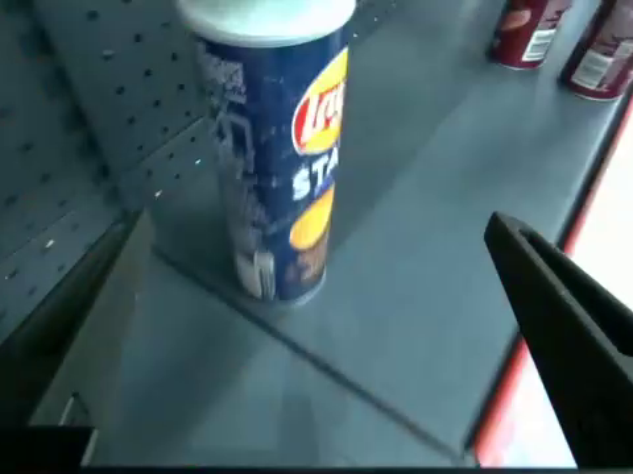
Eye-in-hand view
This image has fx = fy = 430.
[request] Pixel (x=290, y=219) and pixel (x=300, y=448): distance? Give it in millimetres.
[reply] 136 millimetres.
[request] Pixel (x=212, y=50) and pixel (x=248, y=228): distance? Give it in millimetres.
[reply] 105 millimetres.
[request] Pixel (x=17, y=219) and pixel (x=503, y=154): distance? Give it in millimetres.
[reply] 407 millimetres.
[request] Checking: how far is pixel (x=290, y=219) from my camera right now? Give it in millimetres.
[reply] 240 millimetres.
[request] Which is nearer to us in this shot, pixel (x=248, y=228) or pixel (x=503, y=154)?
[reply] Pixel (x=248, y=228).
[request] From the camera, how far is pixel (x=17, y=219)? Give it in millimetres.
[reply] 273 millimetres.
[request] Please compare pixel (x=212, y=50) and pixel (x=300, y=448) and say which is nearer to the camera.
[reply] Pixel (x=212, y=50).
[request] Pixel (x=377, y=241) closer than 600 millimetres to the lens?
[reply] Yes.
